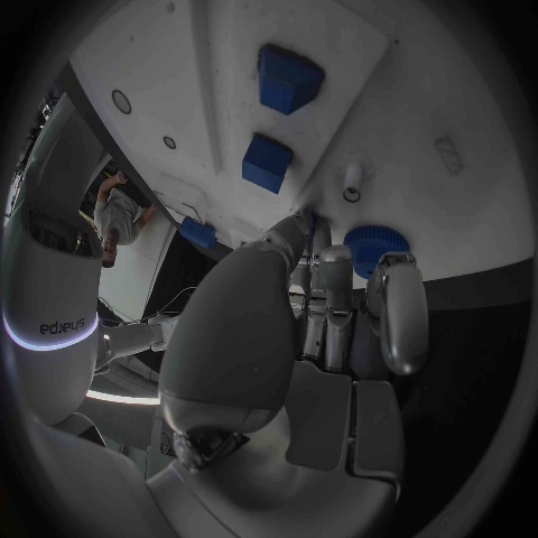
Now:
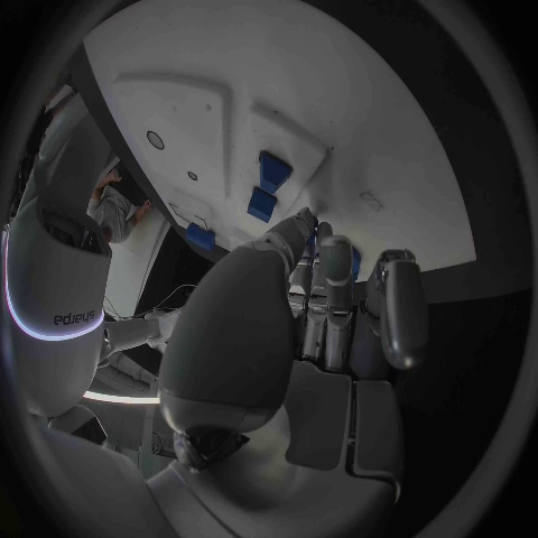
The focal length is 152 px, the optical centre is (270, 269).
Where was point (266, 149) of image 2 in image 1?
[270, 40]
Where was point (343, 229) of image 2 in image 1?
[395, 207]
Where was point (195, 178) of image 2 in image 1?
[173, 146]
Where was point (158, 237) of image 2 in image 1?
[166, 238]
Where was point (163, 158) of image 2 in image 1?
[135, 128]
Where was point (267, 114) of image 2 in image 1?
out of view
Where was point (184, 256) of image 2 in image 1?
[192, 256]
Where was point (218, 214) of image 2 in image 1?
[213, 201]
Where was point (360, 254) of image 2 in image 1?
[409, 249]
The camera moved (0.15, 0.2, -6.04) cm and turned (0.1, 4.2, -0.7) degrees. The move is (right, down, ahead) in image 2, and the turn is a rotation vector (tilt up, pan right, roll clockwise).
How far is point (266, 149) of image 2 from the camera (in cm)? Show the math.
In image 1: (270, 40)
Lens distortion: too large to triangulate
Depth ≈ 8.9 cm
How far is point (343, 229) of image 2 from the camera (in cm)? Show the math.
In image 1: (395, 207)
Lens distortion: too large to triangulate
Depth ≈ 14.3 cm
